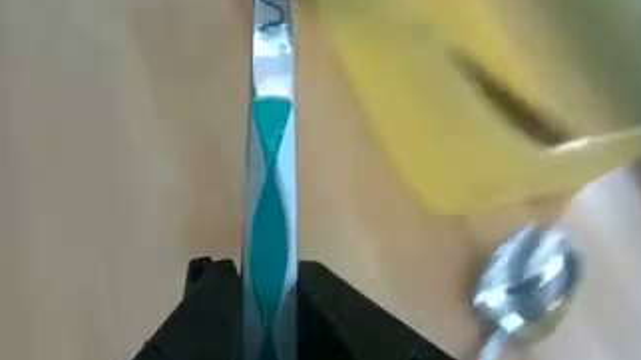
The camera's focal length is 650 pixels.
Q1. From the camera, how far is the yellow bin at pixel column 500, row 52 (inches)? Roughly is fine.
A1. Approximately 15 in

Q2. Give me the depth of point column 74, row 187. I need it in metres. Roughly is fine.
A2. Approximately 0.24 m

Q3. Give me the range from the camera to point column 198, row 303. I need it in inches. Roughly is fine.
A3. Approximately 3 in

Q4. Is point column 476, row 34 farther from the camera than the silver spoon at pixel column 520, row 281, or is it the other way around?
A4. Point column 476, row 34

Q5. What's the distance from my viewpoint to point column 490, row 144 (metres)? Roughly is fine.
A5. Approximately 0.25 m

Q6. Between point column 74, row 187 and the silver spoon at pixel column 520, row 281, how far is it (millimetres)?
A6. Approximately 181 mm

